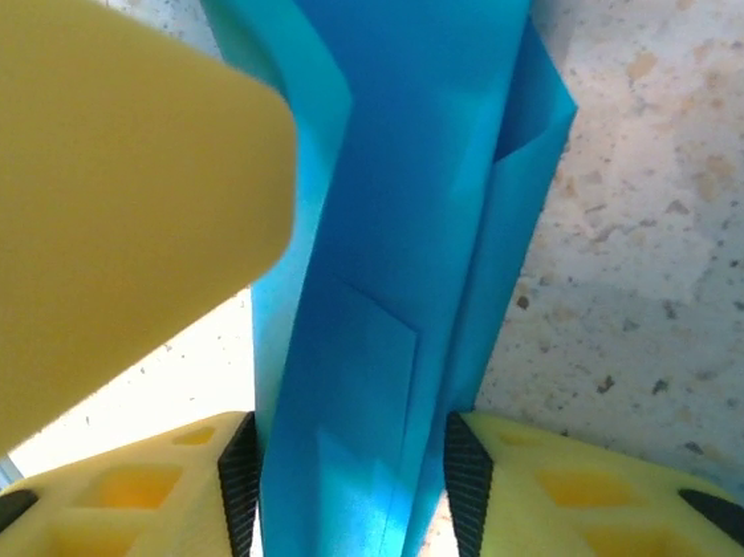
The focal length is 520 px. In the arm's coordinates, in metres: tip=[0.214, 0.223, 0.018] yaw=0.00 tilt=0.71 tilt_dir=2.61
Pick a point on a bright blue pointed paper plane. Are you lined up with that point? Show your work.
Bright blue pointed paper plane: pixel (403, 53)
Going straight down, the gripper lands at: (364, 429)
Error right in the image ~ 0.009 m
Error up in the image ~ 0.066 m
Image right, in the arm's axes = (cos(yaw), sin(yaw)) = (cos(0.00), sin(0.00)) = (1.000, 0.000)
Image up, in the arm's axes = (-sin(yaw), cos(yaw)) = (0.000, 1.000)
Move = error right * image right + error up * image up = 0.009 * (1.000, 0.000) + 0.066 * (0.000, 1.000) = (0.009, 0.066) m
Goal = tip + move = (0.214, 0.223) + (0.009, 0.066) = (0.223, 0.289) m
Length of the move = sqrt(0.009**2 + 0.066**2) = 0.067 m
Lined up (within 0.02 m)? 0.067 >= 0.02, so no
